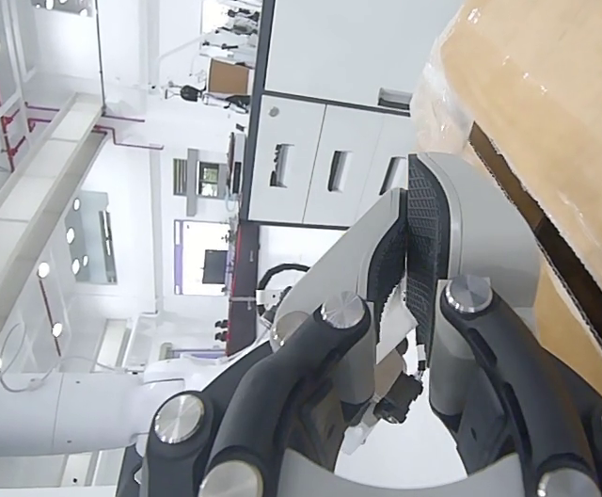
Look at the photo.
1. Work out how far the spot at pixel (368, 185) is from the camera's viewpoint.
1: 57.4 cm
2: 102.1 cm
2: 102.1 cm
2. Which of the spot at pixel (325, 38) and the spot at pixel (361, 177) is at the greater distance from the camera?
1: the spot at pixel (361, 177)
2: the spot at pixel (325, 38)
1: the spot at pixel (361, 177)
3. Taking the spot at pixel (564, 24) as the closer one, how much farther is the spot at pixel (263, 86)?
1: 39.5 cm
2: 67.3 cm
2: 67.3 cm
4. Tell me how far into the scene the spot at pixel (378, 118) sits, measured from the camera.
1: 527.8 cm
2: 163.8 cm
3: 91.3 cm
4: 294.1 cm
3: 91.3 cm
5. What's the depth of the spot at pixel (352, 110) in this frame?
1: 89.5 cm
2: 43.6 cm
1: 89.5 cm
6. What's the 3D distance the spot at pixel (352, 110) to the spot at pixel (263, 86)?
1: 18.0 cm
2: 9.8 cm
1: 18.0 cm
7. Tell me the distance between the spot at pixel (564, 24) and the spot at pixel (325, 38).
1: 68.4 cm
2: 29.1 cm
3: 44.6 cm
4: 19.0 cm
1: 68.4 cm
